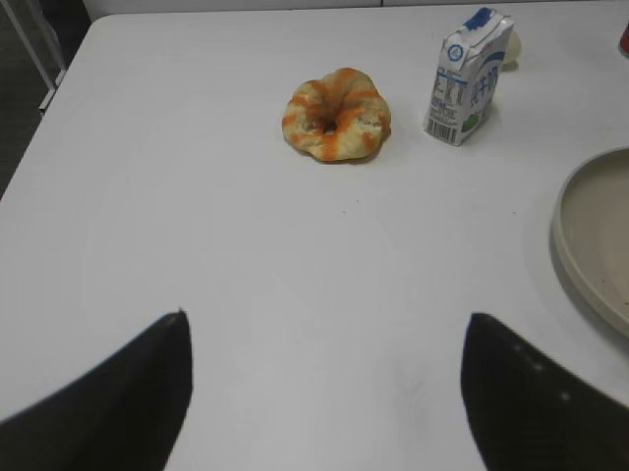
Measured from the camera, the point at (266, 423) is 0.326 m away.
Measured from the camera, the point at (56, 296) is 0.389 m away.
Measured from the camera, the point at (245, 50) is 0.605 m away.
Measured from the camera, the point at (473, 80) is 0.445 m away.
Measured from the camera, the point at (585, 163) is 0.426 m away.
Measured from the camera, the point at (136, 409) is 0.089 m away.
